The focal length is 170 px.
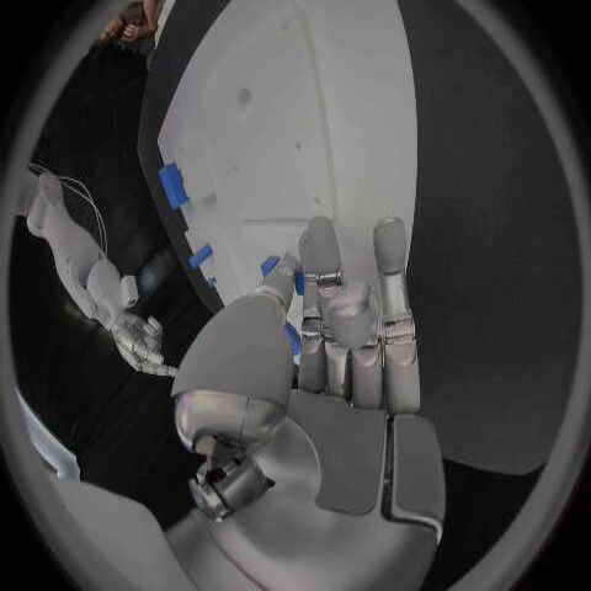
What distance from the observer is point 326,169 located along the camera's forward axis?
0.10 meters

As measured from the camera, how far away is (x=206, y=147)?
0.14 meters

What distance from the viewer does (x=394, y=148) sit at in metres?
0.07

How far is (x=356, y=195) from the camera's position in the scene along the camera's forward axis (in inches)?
3.89

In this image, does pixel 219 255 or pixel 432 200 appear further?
pixel 219 255

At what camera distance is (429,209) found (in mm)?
77

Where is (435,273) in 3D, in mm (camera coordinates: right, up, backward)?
(95, 13, -94)

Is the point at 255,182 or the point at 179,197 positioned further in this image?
the point at 179,197

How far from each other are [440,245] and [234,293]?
0.30 metres

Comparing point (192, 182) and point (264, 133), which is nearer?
point (264, 133)

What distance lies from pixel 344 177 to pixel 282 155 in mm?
46

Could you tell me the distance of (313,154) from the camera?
9.3 centimetres

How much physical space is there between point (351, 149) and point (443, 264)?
84 millimetres

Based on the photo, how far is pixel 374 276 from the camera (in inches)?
4.96

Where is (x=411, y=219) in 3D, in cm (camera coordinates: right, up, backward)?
(7.0, 3.8, -8.6)

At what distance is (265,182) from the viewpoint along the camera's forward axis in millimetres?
127

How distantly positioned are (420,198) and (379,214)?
2.8cm
